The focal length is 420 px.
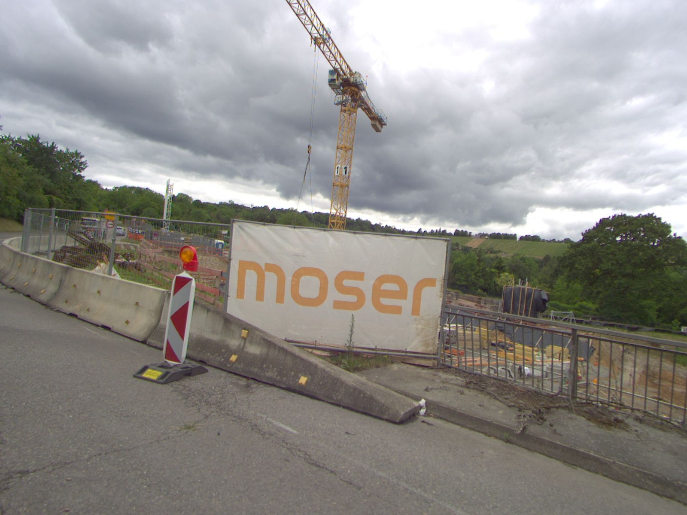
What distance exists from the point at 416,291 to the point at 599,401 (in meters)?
30.9

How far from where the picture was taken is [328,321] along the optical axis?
6.59 m

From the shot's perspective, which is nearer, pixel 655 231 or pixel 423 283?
pixel 423 283

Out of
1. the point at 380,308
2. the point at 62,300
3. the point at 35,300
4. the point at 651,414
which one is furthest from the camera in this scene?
the point at 651,414

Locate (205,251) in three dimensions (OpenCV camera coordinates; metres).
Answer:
(-16.85, -0.67, 52.15)

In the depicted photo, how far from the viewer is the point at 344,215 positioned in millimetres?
58804

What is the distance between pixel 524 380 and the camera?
113ft

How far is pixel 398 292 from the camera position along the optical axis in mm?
6555

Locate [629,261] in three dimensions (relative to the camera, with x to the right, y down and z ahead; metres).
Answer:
(48.38, 0.65, 70.37)

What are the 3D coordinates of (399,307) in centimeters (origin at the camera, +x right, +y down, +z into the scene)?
(87, 75, 657)

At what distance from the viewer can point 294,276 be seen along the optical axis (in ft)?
21.7

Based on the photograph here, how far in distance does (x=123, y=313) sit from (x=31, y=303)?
317 centimetres

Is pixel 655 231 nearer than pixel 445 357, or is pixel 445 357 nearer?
pixel 445 357

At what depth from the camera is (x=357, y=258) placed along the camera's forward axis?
6571 millimetres

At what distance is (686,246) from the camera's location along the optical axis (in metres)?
66.2

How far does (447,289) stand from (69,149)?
92032mm

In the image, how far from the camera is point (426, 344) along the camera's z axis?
6608 millimetres

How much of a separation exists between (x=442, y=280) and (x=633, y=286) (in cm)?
7919

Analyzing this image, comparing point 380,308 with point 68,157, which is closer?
point 380,308

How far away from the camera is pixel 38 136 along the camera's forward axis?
62.9m

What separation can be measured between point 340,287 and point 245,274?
4.96 ft

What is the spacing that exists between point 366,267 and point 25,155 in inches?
2932

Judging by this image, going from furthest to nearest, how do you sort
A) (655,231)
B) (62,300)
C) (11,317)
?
1. (655,231)
2. (62,300)
3. (11,317)
